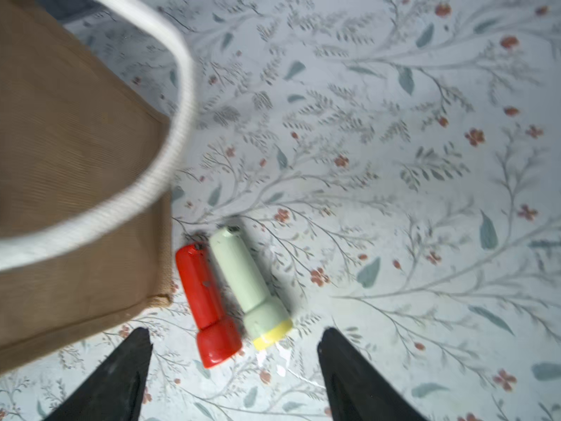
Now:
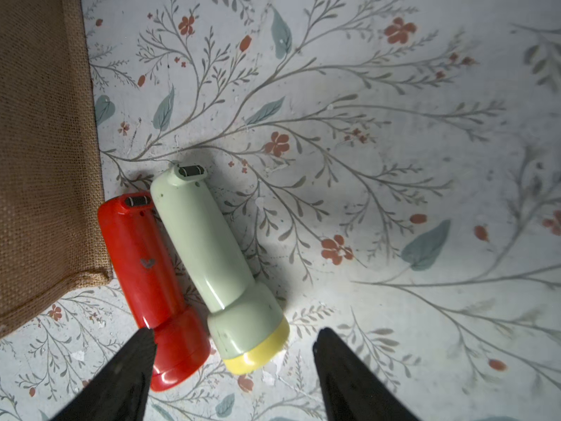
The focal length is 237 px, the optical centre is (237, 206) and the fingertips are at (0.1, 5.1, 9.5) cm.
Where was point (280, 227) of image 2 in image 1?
[285, 264]
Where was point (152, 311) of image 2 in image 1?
[206, 315]
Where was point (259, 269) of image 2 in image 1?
[273, 291]
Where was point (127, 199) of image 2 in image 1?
[194, 245]
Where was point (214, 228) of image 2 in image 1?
[248, 262]
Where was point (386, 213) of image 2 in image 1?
[345, 254]
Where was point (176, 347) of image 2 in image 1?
[220, 338]
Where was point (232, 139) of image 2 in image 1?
[255, 212]
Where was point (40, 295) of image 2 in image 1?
[128, 307]
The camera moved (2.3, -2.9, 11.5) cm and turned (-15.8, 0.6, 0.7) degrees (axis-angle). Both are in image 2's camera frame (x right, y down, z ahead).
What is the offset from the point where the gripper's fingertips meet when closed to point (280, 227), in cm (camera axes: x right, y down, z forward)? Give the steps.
In image 1: (285, 264)
Lens distortion: small, but non-square pixels can throw off triangulation
Depth ≈ 16.3 cm
Right of the camera ≈ 3.0 cm
Down from the camera ≈ 1.3 cm
Offset = (right, down, depth) - fingertips = (3.0, 1.3, 16.3) - (0.1, 5.1, 9.5) = (2.9, -3.8, 6.8) cm
Between the fingers? no
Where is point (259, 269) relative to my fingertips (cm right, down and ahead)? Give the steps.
In image 1: (273, 291)
Lens distortion: small, but non-square pixels can throw off triangulation
Depth ≈ 16.9 cm
Right of the camera ≈ 1.6 cm
Down from the camera ≈ 4.2 cm
Offset = (right, down, depth) - fingertips = (1.6, 4.2, 16.9) - (0.1, 5.1, 9.5) = (1.5, -0.9, 7.4) cm
Between the fingers? no
